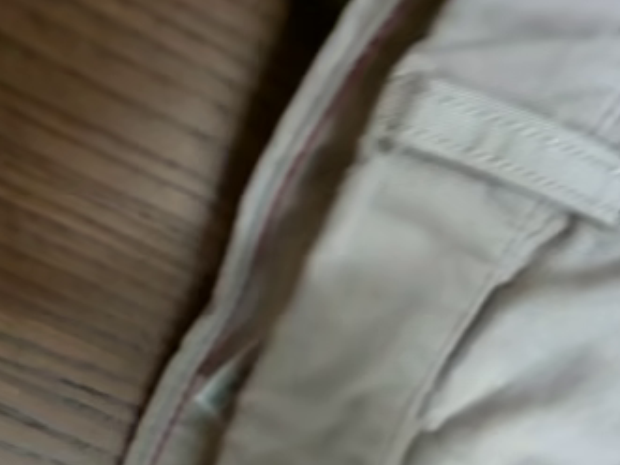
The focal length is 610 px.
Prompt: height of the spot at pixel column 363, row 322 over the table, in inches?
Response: 1.1

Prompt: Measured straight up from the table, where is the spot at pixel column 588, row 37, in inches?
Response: 1.8

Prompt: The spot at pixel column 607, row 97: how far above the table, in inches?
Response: 1.7

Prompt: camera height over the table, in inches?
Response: 5.6

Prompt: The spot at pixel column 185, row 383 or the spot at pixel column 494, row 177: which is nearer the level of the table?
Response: spot at pixel column 185, row 383

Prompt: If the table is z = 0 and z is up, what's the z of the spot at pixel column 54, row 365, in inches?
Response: 0.0

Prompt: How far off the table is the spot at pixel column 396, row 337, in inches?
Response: 1.2

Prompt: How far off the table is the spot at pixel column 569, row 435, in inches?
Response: 1.4

